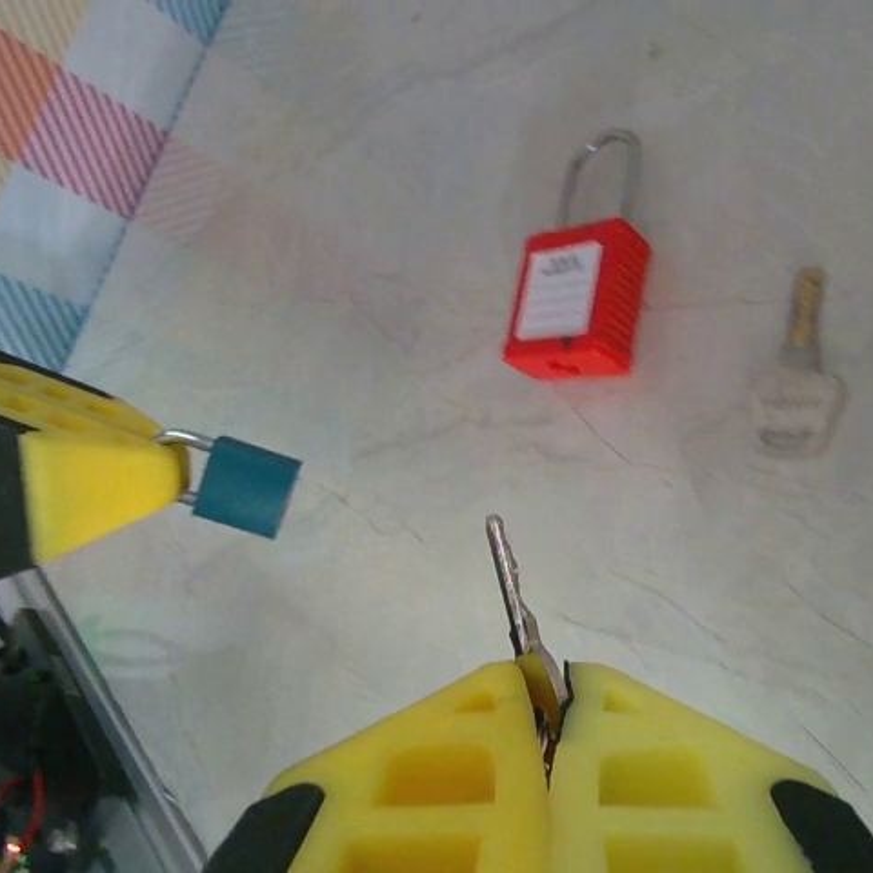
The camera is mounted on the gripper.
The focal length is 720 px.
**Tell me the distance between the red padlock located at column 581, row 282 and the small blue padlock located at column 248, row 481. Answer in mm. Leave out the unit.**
114

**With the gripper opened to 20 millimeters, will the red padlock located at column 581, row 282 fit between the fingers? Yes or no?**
No

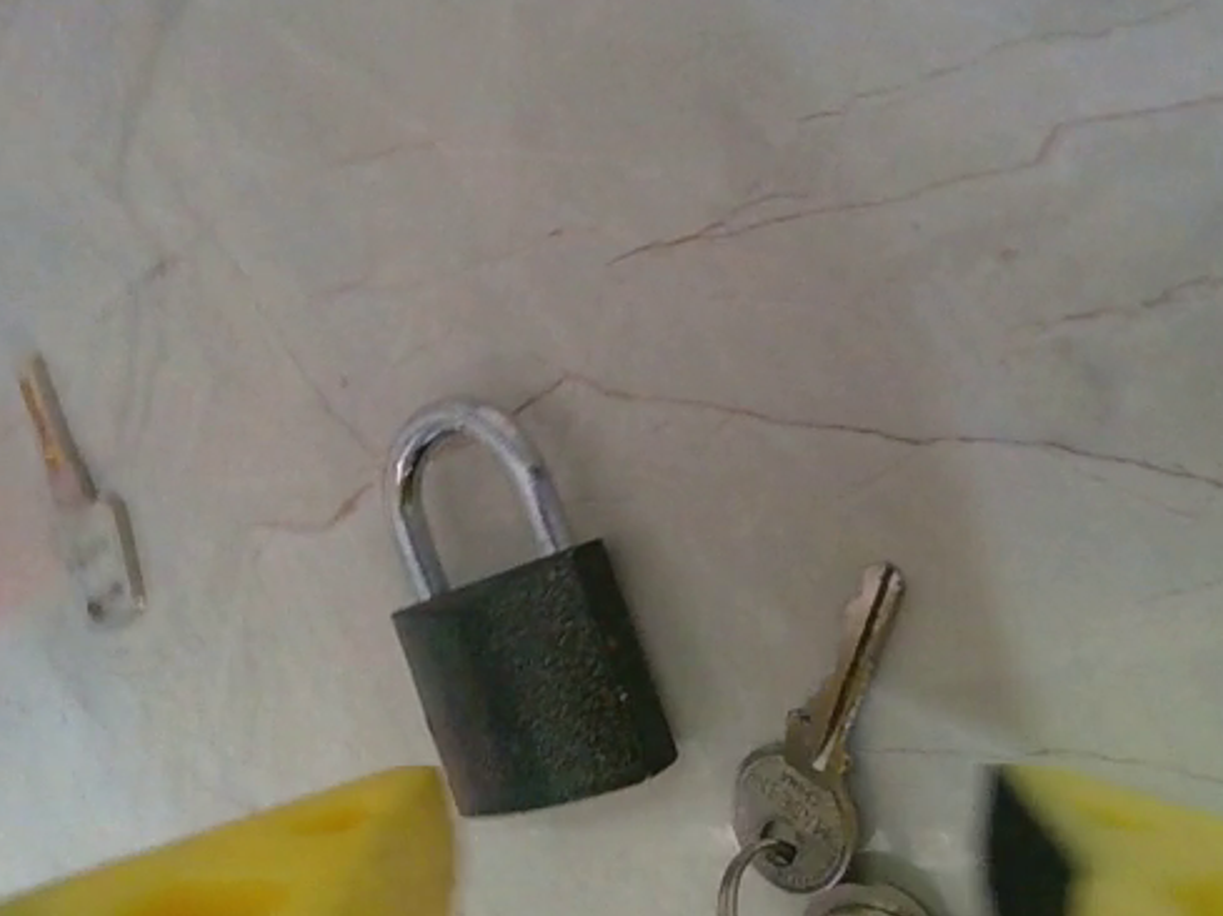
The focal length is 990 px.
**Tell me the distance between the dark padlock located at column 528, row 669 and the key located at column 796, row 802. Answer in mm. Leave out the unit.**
34

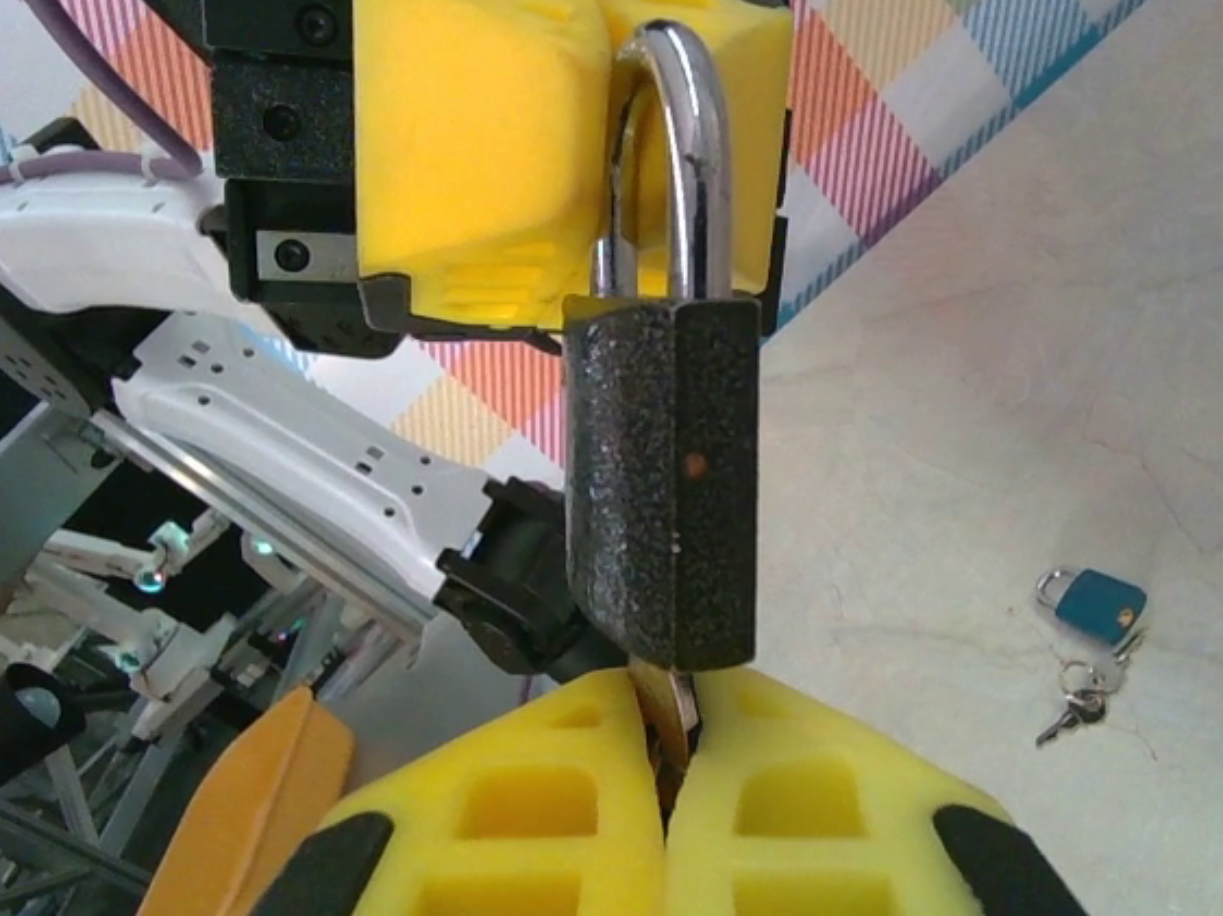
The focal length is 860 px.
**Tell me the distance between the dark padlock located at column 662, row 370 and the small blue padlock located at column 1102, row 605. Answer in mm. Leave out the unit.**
326

